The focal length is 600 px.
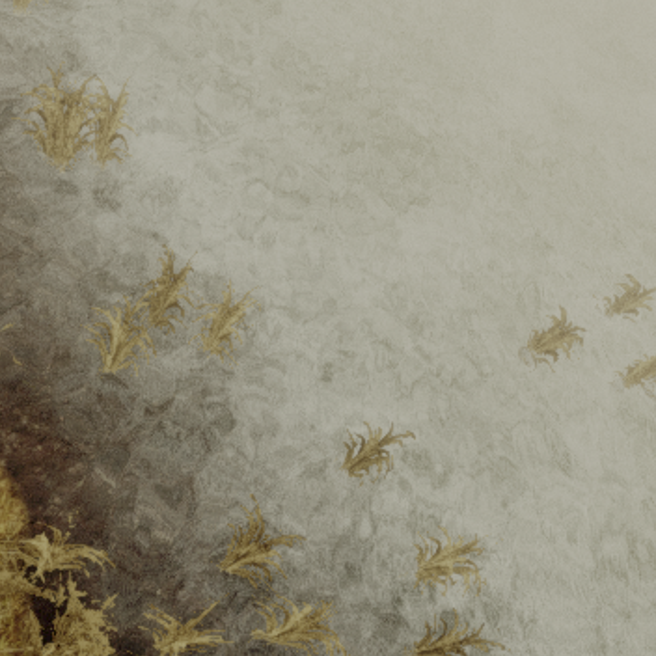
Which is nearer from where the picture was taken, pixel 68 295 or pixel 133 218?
pixel 68 295

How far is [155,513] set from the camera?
3.65 metres

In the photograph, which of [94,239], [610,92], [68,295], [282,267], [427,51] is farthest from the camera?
[610,92]

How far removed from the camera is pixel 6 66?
4941mm

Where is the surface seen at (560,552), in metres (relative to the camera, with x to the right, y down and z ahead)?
(2.03, 1.96, 4.99)

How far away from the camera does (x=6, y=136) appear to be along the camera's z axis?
4588 mm

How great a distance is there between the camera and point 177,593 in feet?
11.3

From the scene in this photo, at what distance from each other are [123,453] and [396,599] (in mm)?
2096

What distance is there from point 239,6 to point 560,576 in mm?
6758

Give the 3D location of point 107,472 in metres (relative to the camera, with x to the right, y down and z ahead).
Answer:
(-1.32, 0.88, 3.64)

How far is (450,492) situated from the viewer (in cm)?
477

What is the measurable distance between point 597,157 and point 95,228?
7.76 metres

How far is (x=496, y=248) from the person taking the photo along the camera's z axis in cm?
688

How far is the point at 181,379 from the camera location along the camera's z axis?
13.8 ft

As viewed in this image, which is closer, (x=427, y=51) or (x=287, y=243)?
(x=287, y=243)

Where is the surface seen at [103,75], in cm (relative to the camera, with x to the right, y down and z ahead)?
(-192, -216, 539)

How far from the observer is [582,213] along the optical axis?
322 inches

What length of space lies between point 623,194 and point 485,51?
121 inches

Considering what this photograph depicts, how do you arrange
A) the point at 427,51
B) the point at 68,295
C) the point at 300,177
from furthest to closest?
the point at 427,51 → the point at 300,177 → the point at 68,295

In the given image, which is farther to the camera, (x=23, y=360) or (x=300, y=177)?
(x=300, y=177)

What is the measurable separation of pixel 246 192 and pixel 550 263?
3885 millimetres

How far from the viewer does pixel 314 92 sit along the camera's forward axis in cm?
681

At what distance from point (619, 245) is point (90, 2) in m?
6.95
